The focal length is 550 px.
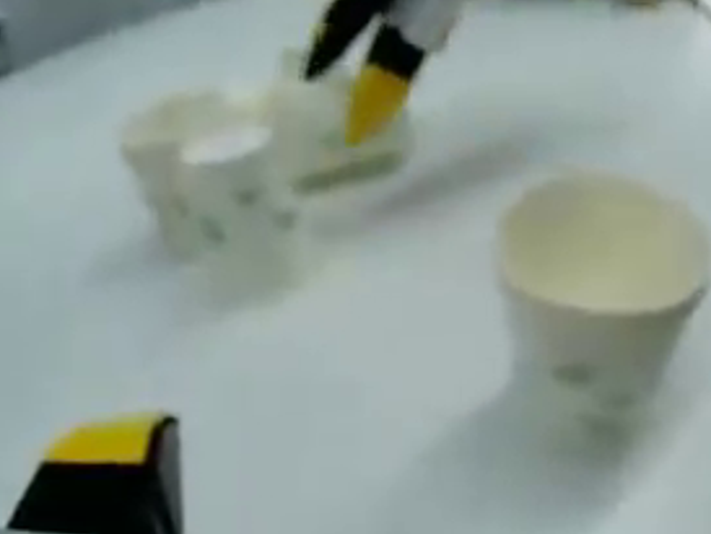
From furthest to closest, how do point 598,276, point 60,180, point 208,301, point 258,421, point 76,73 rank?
point 76,73 > point 60,180 > point 208,301 > point 258,421 > point 598,276

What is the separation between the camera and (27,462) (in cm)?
23.2

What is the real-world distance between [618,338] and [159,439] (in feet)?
0.402

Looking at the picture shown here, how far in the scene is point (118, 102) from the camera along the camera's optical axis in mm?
616

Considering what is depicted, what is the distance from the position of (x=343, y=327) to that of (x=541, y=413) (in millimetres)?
106

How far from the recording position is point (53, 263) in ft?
1.190

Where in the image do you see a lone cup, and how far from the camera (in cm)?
[603, 291], 15.3 cm

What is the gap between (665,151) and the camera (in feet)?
1.165

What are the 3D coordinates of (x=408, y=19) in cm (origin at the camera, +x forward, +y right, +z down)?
(26.4, 2.5, -12.7)

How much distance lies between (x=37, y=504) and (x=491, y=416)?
0.183 m

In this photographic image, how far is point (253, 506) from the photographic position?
20.8 centimetres

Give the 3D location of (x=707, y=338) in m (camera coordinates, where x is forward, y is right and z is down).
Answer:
(0.225, 0.164, 0.040)

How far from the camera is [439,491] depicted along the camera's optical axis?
0.200 metres

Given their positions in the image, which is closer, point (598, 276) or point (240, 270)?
point (598, 276)

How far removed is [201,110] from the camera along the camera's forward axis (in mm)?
326

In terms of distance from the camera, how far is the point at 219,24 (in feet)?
2.810

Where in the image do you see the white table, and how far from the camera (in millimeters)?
(89, 325), 307 millimeters

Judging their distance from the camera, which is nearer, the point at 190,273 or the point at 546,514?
the point at 546,514

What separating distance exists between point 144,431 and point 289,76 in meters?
0.345
